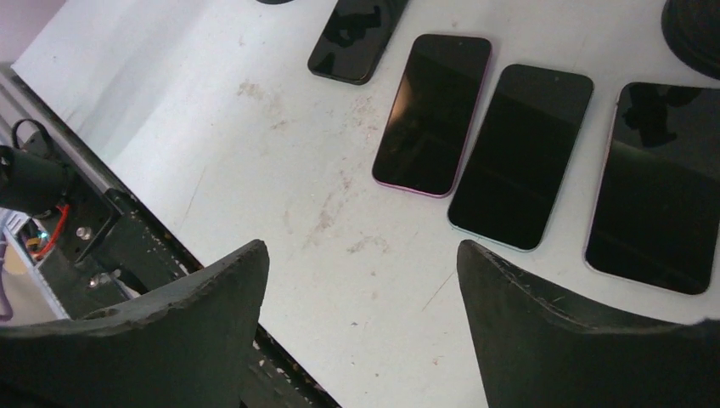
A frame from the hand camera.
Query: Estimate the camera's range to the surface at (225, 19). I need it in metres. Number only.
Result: 0.429
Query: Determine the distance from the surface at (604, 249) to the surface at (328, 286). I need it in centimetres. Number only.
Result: 20.5
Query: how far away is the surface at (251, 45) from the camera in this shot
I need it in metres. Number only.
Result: 0.404
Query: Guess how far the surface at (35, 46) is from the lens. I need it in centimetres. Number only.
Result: 53.0
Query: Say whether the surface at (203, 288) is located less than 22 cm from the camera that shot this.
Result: yep
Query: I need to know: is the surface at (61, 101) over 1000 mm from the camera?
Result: nope
